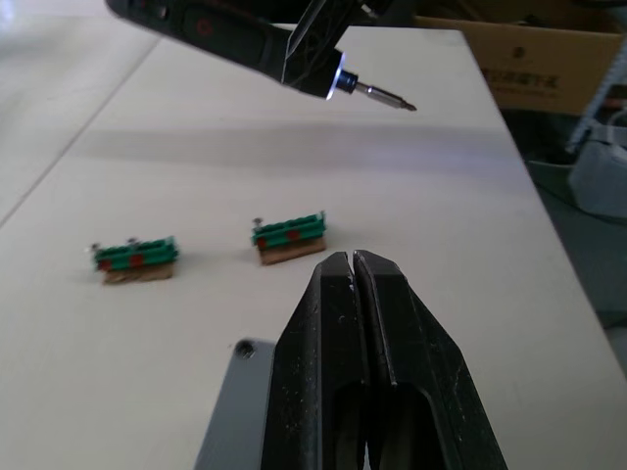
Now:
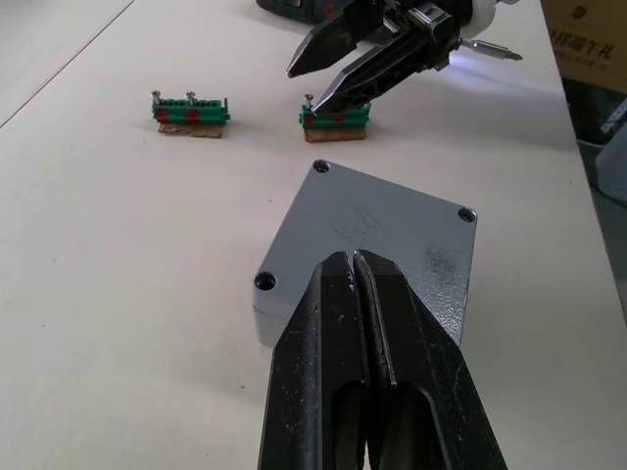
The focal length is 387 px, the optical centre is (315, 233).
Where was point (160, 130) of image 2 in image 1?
[104, 281]
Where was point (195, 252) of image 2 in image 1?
[149, 430]
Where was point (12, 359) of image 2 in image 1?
out of view
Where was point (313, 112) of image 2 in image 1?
[265, 233]
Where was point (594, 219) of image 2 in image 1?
[581, 297]
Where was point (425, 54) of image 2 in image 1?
moved
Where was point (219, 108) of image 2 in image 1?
[165, 247]
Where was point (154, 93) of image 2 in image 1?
[93, 246]
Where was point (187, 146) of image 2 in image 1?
[135, 294]
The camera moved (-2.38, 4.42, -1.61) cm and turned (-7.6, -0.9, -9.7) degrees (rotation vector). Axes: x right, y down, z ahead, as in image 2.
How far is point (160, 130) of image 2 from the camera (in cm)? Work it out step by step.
Match in image 1: (104, 281)
Lens distortion: small
Without the rotation = (104, 281) rotated by (7.6, 0.9, 9.7) degrees = (111, 194)
Shift in y = 194 - 130 = 64 px
Pixels from centre = 194 - 233 = -39 px
Depth = (focal length × move down - pixels from centre × move ahead) / shift = (387 × 4.42 - (-39) × (-1.61)) / 64 = (1710.54 - 62.79) / 64 = 1647.75 / 64 = 25.7 cm
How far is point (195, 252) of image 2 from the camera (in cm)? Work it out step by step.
Match in image 1: (149, 430)
Lens distortion: small
Without the rotation = (149, 430) rotated by (7.6, 0.9, 9.7) degrees = (140, 340)
Shift in y = 340 - 252 = 88 px
Pixels from centre = 340 - 233 = 107 px
Depth = (focal length × move down - pixels from centre × move ahead) / shift = (387 × 4.42 - 107 × (-1.61)) / 88 = (1710.54 - (-172.27)) / 88 = 1882.81 / 88 = 21.4 cm
